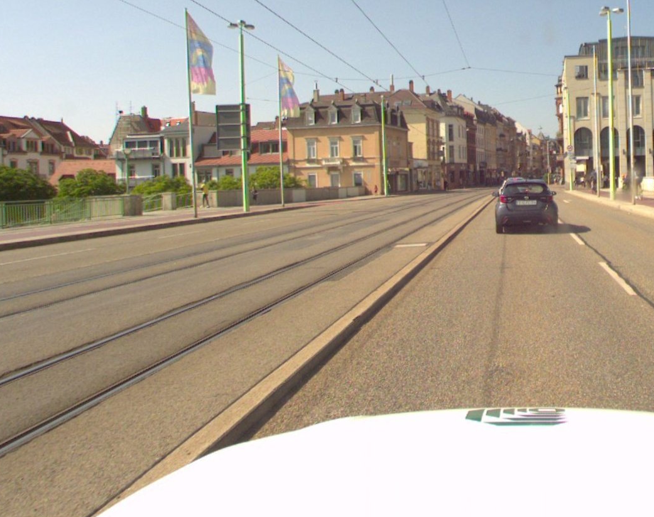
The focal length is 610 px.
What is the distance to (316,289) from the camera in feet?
28.7

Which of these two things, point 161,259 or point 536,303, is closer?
point 536,303

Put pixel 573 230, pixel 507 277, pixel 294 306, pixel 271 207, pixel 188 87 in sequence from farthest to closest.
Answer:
1. pixel 271 207
2. pixel 188 87
3. pixel 573 230
4. pixel 507 277
5. pixel 294 306

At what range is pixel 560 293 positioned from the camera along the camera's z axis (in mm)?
7638

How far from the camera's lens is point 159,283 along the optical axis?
10270mm

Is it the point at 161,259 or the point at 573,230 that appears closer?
the point at 161,259

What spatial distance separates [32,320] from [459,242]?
8886mm

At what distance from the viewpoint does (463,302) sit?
7414 mm

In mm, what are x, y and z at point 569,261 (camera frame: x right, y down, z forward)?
(4217, 126, 10165)

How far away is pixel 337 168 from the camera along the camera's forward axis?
238 ft

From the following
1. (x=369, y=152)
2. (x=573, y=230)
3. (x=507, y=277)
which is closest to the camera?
(x=507, y=277)

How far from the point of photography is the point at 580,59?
59.6 meters

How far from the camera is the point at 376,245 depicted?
14136 millimetres

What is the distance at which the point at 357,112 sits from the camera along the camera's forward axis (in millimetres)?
70770

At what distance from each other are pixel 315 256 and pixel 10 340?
6.28 metres

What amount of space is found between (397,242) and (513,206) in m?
3.61

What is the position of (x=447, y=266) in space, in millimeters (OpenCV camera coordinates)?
(2105, 175, 10605)

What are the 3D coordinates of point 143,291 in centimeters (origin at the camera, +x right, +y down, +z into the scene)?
(-235, 40, 963)

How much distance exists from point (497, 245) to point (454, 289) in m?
5.48

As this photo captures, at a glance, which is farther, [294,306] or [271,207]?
[271,207]

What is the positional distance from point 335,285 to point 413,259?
2.52 meters

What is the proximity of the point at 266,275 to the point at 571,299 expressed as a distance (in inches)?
205

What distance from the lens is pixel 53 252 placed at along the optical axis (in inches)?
738
